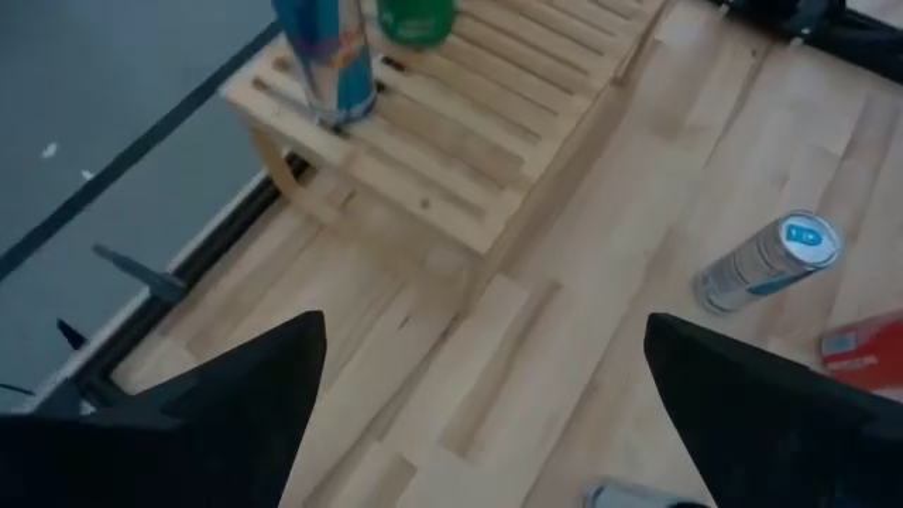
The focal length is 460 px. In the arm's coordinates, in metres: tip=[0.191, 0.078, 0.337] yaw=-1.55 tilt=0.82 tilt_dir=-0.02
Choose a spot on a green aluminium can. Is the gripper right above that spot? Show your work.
Green aluminium can: at (405, 23)
Going straight down, the gripper lands at: (450, 449)
Gap right in the picture ~ -0.042 m
Gap up in the picture ~ 0.288 m
Picture right, in the arm's axes = (cos(yaw), sin(yaw)) = (cos(-1.55), sin(-1.55)) = (0.021, -1.000)
Picture up, in the arm's axes = (-sin(yaw), cos(yaw)) = (1.000, 0.021)
Move = gap right * picture right + gap up * picture up = -0.042 * (0.021, -1.000) + 0.288 * (1.000, 0.021) = (0.287, 0.048) m
Goal = tip + move = (0.191, 0.078) + (0.287, 0.048) = (0.478, 0.126) m
Length of the move = sqrt(0.287**2 + 0.048**2) = 0.291 m
Lined up (within 0.02 m)? 0.291 >= 0.02, so no
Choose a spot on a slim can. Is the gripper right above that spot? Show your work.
Slim can: at (795, 247)
Going straight down, the gripper lands at: (450, 449)
Gap right in the picture ~ 0.272 m
Gap up in the picture ~ 0.138 m
Picture right, in the arm's axes = (cos(yaw), sin(yaw)) = (cos(-1.55), sin(-1.55)) = (0.021, -1.000)
Picture up, in the arm's axes = (-sin(yaw), cos(yaw)) = (1.000, 0.021)
Move = gap right * picture right + gap up * picture up = 0.272 * (0.021, -1.000) + 0.138 * (1.000, 0.021) = (0.144, -0.269) m
Goal = tip + move = (0.191, 0.078) + (0.144, -0.269) = (0.335, -0.191) m
Length of the move = sqrt(0.144**2 + (-0.269)**2) = 0.305 m
Lined up (within 0.02 m)? 0.305 >= 0.02, so no
